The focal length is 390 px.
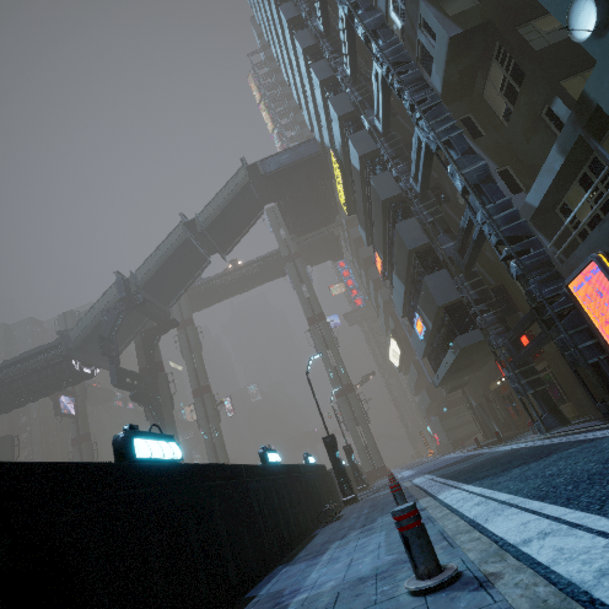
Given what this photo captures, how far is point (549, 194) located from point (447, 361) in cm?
894

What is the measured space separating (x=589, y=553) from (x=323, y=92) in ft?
83.3

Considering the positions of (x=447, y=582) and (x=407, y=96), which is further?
(x=407, y=96)

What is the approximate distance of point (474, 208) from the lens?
12696 mm

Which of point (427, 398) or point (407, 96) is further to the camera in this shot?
point (427, 398)

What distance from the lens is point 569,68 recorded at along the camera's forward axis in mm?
12503

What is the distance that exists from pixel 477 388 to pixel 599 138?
62.2 ft

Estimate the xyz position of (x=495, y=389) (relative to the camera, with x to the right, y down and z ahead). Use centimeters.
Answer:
(1138, 512, 2285)

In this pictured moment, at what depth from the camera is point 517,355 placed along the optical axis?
13.4m

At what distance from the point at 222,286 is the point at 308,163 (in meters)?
24.1

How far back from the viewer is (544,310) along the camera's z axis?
10834mm

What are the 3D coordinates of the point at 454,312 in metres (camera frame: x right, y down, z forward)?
(6.51, 0.38, 16.81)

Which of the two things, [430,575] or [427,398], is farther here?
[427,398]

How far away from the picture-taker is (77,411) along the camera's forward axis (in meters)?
46.7

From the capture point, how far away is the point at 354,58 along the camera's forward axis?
19.7 m

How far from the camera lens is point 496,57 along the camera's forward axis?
572 inches

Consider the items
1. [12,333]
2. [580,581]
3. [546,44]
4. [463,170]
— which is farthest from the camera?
[12,333]

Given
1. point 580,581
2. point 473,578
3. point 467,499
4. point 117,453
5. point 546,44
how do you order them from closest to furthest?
1. point 580,581
2. point 473,578
3. point 117,453
4. point 467,499
5. point 546,44

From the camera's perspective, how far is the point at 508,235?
1113 centimetres

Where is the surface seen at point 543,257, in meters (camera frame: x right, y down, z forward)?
(6.59, -1.28, 10.74)

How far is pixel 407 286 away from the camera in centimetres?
2148

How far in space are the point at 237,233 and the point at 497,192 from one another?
93.7ft

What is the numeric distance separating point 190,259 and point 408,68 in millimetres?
25799
